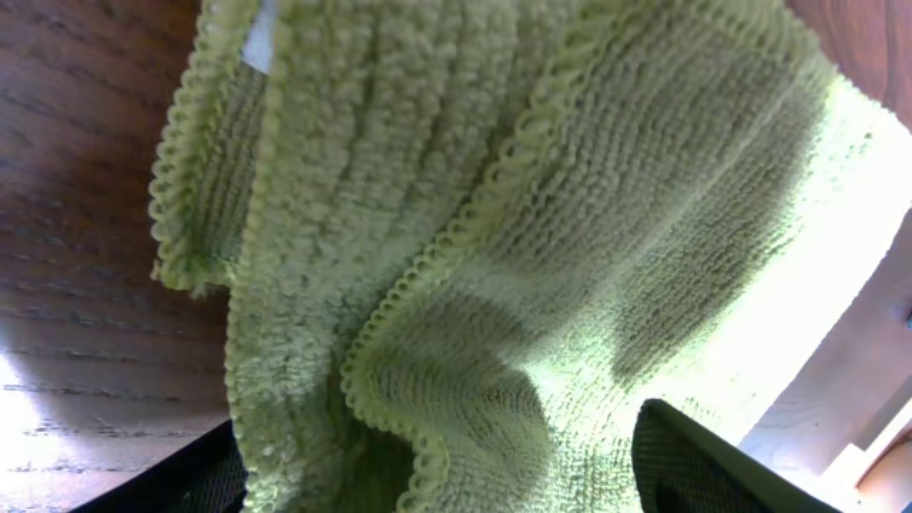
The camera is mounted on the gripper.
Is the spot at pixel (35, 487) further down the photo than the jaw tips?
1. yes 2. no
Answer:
1.
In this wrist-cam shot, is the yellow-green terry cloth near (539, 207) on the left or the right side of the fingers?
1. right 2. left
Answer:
1.
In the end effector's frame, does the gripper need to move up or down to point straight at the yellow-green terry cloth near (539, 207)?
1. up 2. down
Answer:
1.
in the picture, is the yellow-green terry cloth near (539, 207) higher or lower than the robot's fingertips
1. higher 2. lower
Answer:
1.
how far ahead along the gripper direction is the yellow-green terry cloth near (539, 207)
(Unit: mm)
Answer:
6 millimeters
